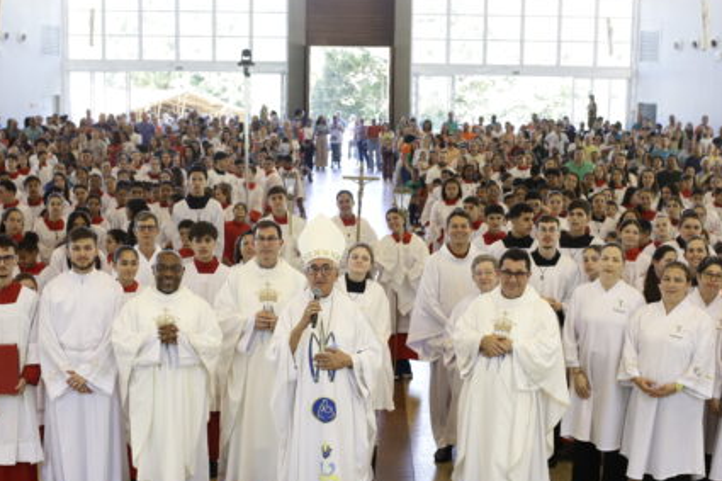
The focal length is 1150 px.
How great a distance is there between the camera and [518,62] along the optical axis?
36.8 m

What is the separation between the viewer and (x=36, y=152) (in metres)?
20.0

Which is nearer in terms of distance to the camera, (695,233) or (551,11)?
(695,233)

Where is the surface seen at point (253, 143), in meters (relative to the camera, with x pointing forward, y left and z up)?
(22.81, 2.12, 1.91)

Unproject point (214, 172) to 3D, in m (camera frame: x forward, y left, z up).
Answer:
(16.32, 2.08, 0.96)

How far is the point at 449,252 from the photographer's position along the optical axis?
916cm

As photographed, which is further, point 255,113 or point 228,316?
point 255,113

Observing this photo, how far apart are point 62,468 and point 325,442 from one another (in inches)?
69.2

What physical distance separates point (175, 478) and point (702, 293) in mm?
3575

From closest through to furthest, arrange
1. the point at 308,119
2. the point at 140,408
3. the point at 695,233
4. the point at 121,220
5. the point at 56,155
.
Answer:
the point at 140,408 < the point at 695,233 < the point at 121,220 < the point at 56,155 < the point at 308,119

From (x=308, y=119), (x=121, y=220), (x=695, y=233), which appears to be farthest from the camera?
(x=308, y=119)

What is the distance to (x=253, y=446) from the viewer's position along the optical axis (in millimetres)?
7312

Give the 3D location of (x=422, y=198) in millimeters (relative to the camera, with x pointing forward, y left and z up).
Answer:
(17952, -952, 658)

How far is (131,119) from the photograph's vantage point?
32.3 meters

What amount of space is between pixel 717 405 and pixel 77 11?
3214 cm

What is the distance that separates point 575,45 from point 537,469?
31471mm

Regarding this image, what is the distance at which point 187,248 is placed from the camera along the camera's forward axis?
396 inches

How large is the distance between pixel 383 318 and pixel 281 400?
3.34 ft

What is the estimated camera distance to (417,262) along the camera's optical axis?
11.0 metres

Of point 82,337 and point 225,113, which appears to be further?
point 225,113

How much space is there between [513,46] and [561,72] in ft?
5.65

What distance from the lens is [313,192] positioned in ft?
84.0

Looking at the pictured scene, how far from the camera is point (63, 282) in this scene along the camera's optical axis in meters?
6.99
